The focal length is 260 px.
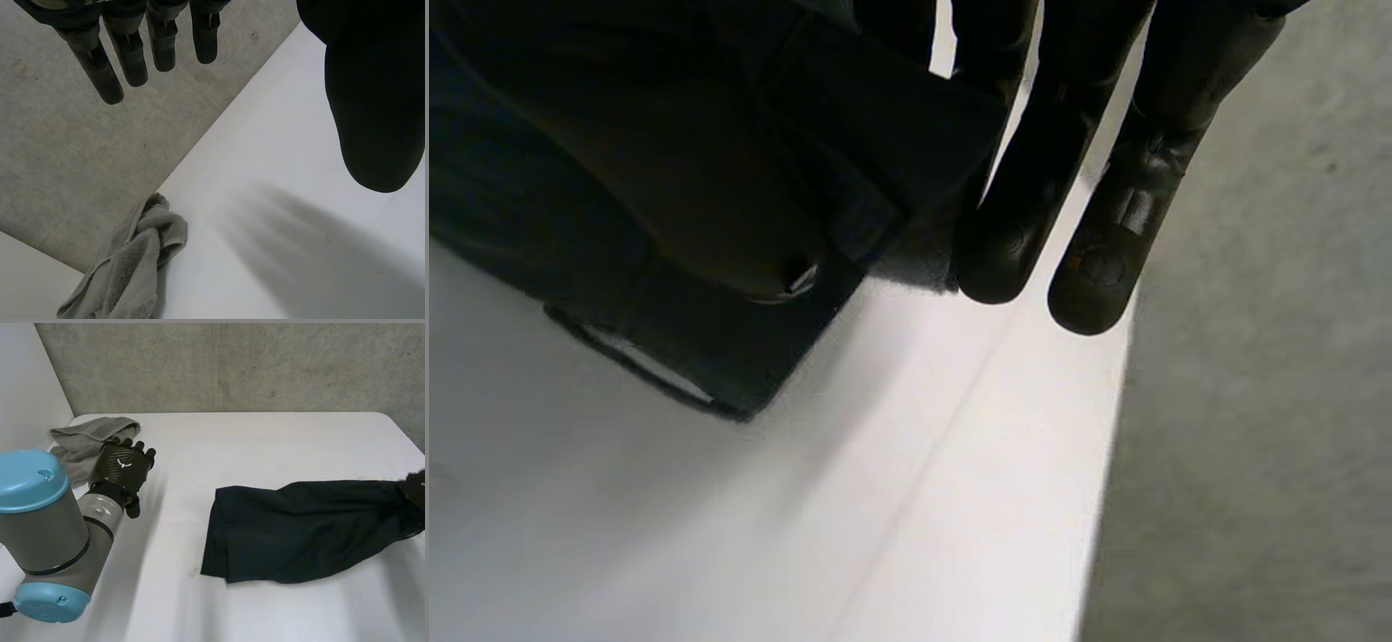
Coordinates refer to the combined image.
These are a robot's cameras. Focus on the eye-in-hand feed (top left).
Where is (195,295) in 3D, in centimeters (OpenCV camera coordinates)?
(-2.1, 16.0, 31.0)

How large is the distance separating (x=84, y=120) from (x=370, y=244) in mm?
616

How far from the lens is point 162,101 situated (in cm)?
66.8

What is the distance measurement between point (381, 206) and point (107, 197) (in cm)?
61.2

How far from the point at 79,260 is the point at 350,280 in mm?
677

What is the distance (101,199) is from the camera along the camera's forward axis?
0.662 metres

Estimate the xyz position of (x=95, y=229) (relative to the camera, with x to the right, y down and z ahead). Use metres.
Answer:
(-0.305, 0.176, 0.672)

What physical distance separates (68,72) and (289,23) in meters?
0.601

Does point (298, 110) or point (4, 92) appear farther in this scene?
point (4, 92)

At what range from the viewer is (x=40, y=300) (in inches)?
19.74

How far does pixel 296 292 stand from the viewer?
22.2 cm

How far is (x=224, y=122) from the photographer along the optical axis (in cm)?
64.9

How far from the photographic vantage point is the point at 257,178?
375 mm

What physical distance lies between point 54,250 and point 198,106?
0.519 m

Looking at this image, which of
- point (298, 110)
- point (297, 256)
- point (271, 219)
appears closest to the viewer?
point (297, 256)

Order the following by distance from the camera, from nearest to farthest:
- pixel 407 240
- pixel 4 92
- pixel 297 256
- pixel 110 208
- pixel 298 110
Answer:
pixel 407 240
pixel 297 256
pixel 298 110
pixel 4 92
pixel 110 208

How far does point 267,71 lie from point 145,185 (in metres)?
0.436

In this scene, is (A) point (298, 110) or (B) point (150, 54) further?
(B) point (150, 54)

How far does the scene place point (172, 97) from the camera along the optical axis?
0.675 meters

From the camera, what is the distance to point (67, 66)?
582 millimetres

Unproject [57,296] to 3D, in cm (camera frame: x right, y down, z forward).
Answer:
(-32.5, 28.2, 53.9)

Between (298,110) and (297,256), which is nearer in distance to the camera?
(297,256)

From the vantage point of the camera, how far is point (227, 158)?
1.631 feet
